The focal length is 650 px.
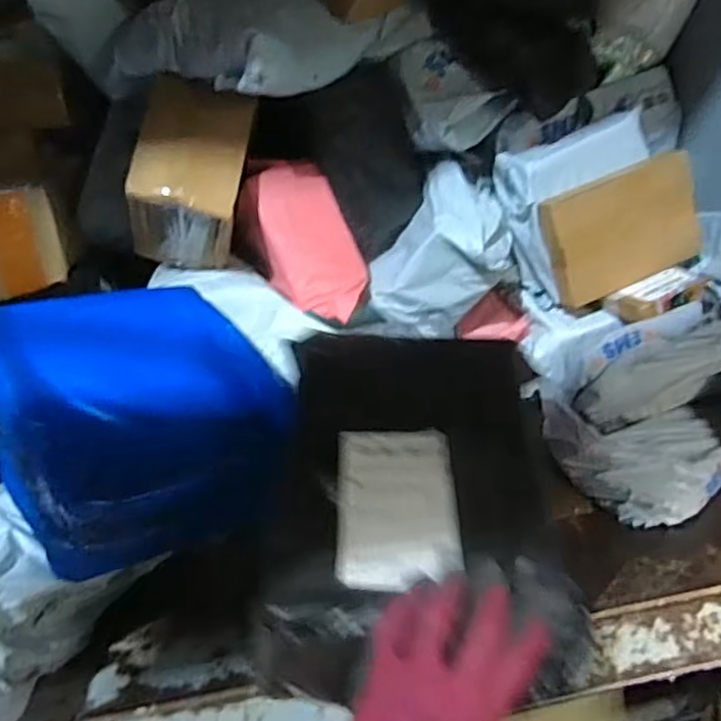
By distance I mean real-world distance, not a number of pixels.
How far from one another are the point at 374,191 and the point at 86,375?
43.8 centimetres

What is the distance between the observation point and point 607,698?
1090 millimetres

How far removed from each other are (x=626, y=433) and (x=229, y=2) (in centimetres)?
67.5

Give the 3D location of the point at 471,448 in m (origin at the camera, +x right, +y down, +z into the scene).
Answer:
(0.083, 0.066, 0.486)

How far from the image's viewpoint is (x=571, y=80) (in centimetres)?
83.7

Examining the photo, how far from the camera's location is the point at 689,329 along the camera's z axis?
727mm

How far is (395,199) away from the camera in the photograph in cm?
88.9

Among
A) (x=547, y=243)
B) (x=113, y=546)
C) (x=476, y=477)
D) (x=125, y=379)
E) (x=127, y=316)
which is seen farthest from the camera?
(x=547, y=243)

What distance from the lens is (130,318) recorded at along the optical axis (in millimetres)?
711

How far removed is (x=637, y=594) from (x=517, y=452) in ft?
0.860

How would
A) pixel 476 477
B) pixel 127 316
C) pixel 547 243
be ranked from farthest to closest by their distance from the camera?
pixel 547 243
pixel 127 316
pixel 476 477

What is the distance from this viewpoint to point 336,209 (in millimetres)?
845

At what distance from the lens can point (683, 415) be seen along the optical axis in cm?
83.2

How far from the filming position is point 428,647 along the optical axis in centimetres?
36.4

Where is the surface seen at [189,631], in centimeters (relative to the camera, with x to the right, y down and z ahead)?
(-17.7, 28.1, 67.6)

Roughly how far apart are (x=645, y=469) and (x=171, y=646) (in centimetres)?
55.7

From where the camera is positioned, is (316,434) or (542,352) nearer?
(316,434)

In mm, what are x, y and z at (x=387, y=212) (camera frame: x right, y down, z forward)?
(36, -202, 884)

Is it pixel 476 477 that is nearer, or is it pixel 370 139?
pixel 476 477

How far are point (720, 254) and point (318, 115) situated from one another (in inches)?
21.84

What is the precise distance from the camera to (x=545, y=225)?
2.656 ft

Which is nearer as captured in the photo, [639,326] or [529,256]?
[639,326]

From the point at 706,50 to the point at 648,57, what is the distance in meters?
0.079
